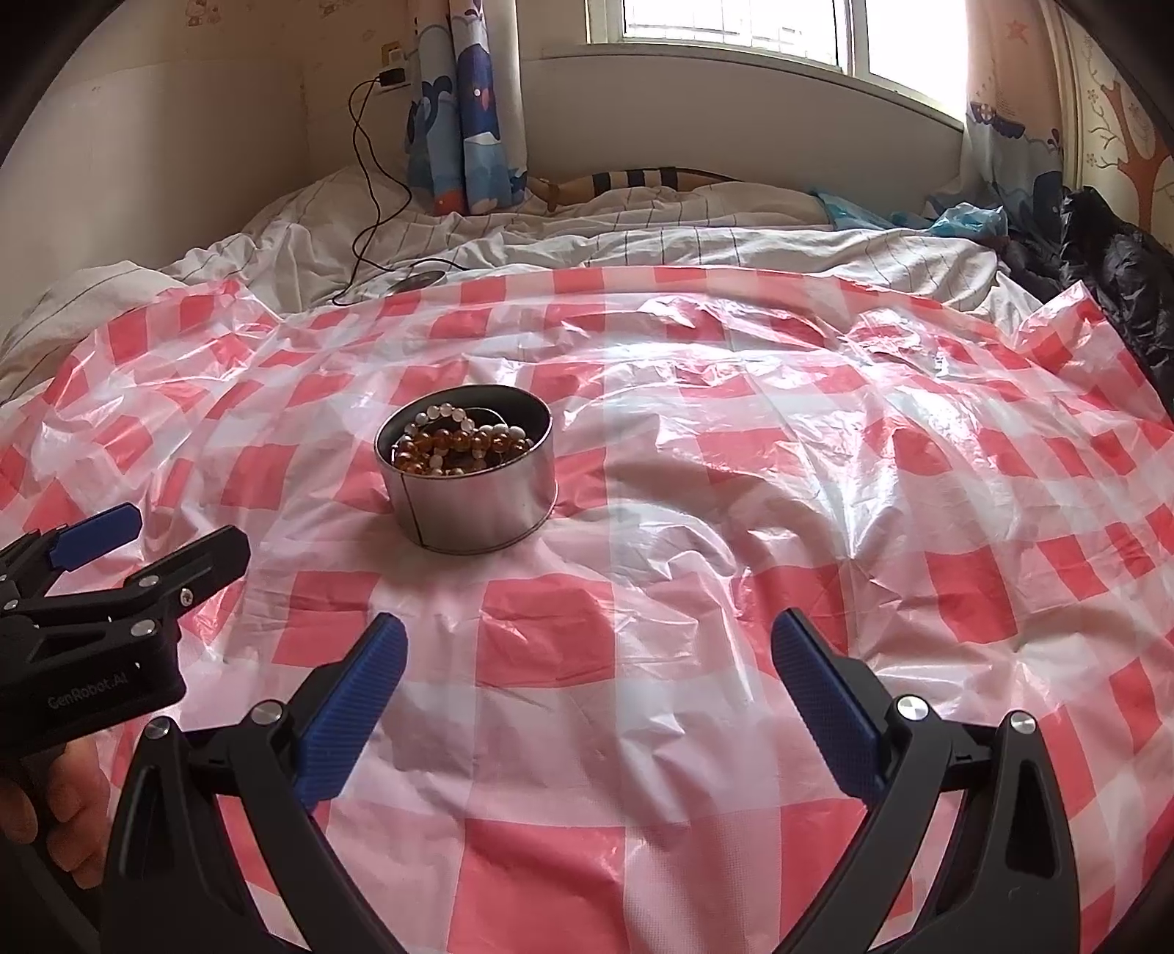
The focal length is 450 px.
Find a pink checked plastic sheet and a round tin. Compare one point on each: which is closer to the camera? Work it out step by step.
Pink checked plastic sheet: at (593, 763), depth ≈ 13.9 cm
Round tin: at (486, 511), depth ≈ 21.6 cm
Depths: 13.9 < 21.6
Answer: pink checked plastic sheet
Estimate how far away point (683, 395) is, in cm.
32.0
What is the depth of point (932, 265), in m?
0.518
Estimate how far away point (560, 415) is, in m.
0.312
